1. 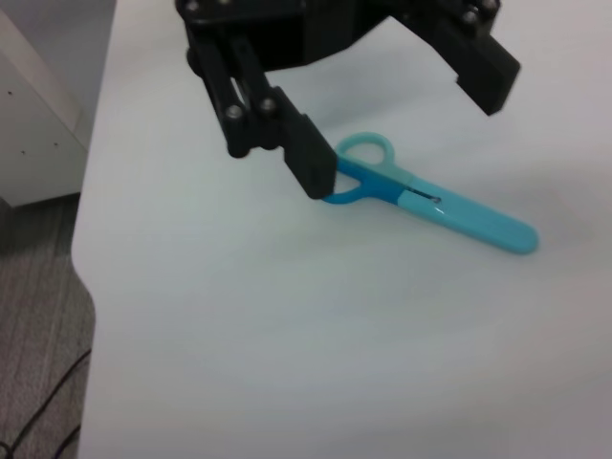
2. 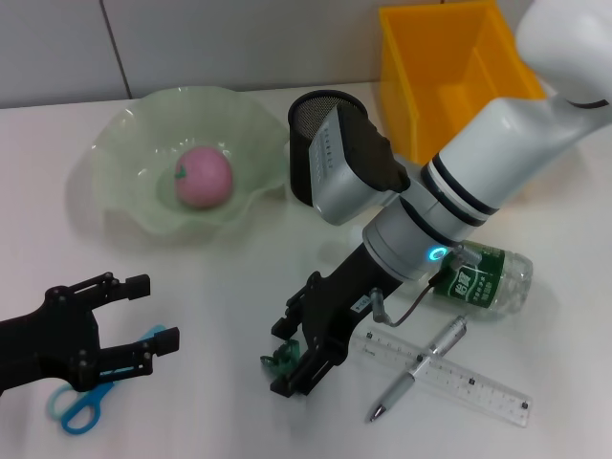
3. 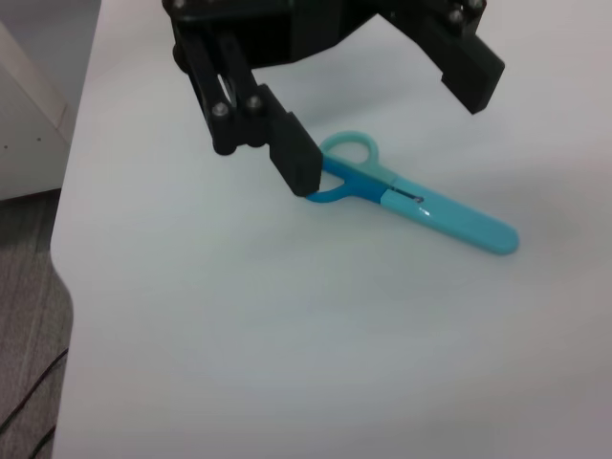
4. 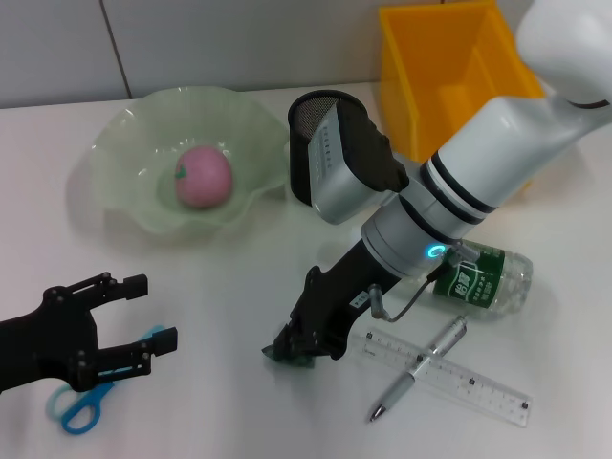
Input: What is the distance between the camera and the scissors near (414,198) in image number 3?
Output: approximately 28.5 cm
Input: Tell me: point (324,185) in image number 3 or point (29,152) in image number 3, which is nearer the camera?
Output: point (324,185) in image number 3
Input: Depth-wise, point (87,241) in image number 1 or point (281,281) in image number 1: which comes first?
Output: point (281,281) in image number 1
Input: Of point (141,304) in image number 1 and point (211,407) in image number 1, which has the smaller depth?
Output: point (211,407) in image number 1
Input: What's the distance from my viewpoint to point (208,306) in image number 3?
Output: approximately 28.9 cm
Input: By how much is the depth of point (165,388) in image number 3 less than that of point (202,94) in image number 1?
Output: 13.4 cm
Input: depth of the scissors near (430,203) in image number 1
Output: approximately 28.1 cm
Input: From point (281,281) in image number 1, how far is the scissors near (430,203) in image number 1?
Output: approximately 8.3 cm
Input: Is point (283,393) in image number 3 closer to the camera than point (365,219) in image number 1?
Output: yes
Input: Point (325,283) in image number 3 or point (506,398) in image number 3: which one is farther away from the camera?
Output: point (325,283) in image number 3
